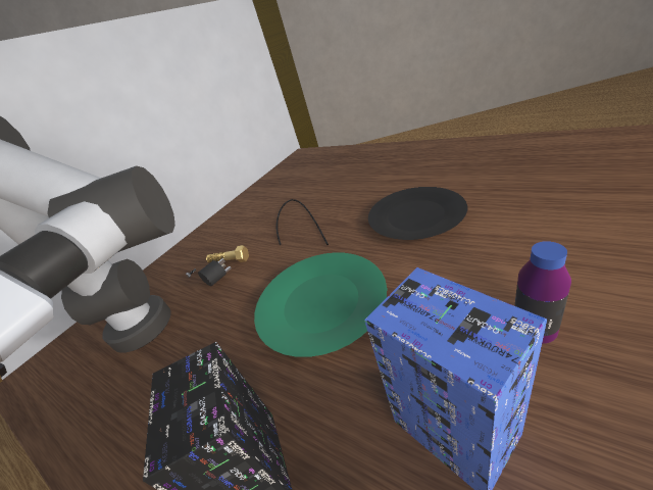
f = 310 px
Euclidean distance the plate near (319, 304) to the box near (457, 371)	0.332 meters
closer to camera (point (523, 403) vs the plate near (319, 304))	point (523, 403)
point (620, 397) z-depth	0.308 meters
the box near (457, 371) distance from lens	0.194 meters
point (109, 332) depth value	0.552 meters
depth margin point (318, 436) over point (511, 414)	0.128 meters
